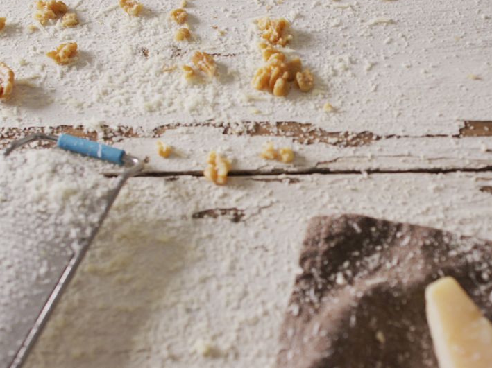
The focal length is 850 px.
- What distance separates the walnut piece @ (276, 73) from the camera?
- ~394 mm
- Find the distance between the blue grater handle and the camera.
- ~357 mm
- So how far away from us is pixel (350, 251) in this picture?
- ~342 mm
